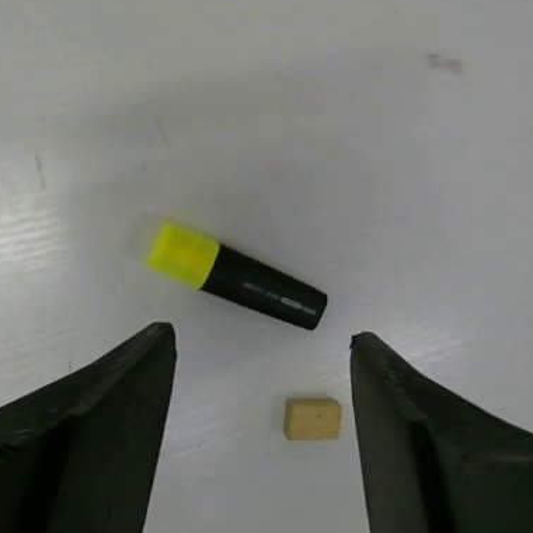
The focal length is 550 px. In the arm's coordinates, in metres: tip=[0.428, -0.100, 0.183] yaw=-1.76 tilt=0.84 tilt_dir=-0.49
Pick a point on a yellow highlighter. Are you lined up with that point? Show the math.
Yellow highlighter: pixel (184, 251)
Going straight down, the gripper lands at: (182, 283)
Gap right in the picture: about 0.001 m
Gap up in the picture: about 0.016 m
Picture right, in the arm's axes = (cos(yaw), sin(yaw)) = (cos(-1.76), sin(-1.76)) = (-0.188, -0.982)
Picture up, in the arm's axes = (-sin(yaw), cos(yaw)) = (0.982, -0.188)
Move = gap right * picture right + gap up * picture up = 0.001 * (-0.188, -0.982) + 0.016 * (0.982, -0.188) = (0.016, -0.004) m
New position = tip + move = (0.428, -0.100) + (0.016, -0.004) = (0.444, -0.104) m
Distance to move = sqrt(0.016^2 + (-0.004)^2) = 0.016 m
Lined up (within 0.02 m)? 0.016 < 0.02, so yes
